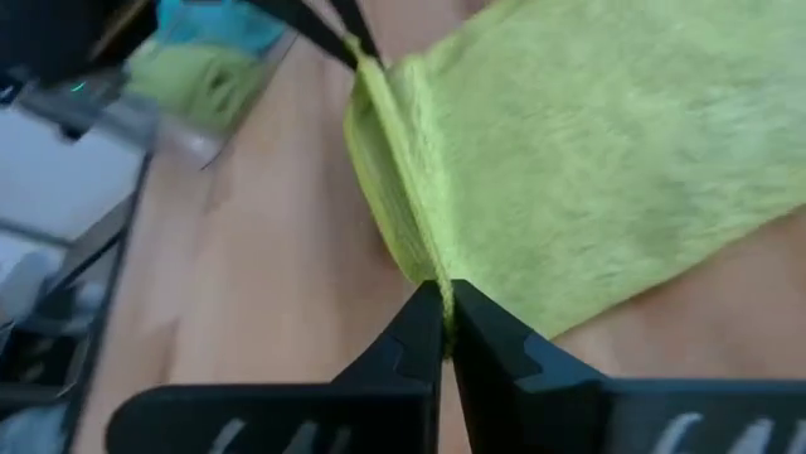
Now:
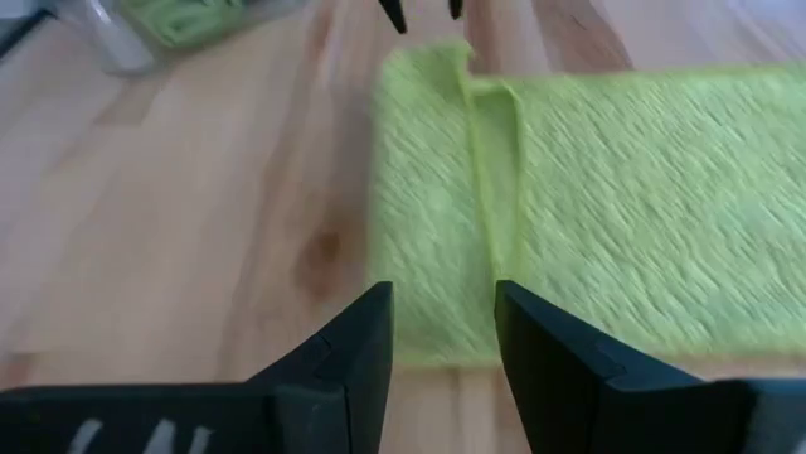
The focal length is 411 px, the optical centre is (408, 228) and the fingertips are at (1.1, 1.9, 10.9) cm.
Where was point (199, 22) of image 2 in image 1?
[235, 94]
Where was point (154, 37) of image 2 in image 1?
[213, 125]
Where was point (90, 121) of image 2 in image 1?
[201, 213]
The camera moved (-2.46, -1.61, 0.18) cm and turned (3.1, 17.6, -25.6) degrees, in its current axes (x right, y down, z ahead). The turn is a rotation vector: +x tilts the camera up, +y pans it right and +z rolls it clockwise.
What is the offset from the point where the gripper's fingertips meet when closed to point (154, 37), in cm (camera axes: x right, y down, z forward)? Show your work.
Match in image 1: (213, 125)
Lens distortion: small
Corrected for the turn = (213, 125) rotated by (-3.1, -17.6, 25.6) degrees = (115, 12)
Parallax in x = 115 - 154 = -39 px
Pixels from centre = 115 - 408 = -293 px
Depth = (focal length × move right - pixels from centre × move ahead) / parallax = (411 × (-2.46) - (-293) × 0.18) / (-39) = (-1011.06 - (-52.74)) / (-39) = -958.32 / (-39) = 24.6 cm
Right of the camera ≈ -15.5 cm
Down from the camera ≈ -11.6 cm
Offset = (right, down, depth) - fingertips = (-15.5, -11.6, 24.6) - (1.1, 1.9, 10.9) = (-16.6, -13.5, 13.7) cm
Would the fingertips close on that exact spot? no
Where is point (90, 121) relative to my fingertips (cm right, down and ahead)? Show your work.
Match in image 1: (201, 213)
Lens distortion: too large to triangulate
Depth ≈ 23.1 cm
Right of the camera ≈ -18.2 cm
Down from the camera ≈ -6.1 cm
Offset = (right, down, depth) - fingertips = (-18.2, -6.1, 23.1) - (1.1, 1.9, 10.9) = (-19.3, -8.0, 12.2) cm
Would the fingertips close on that exact spot? no
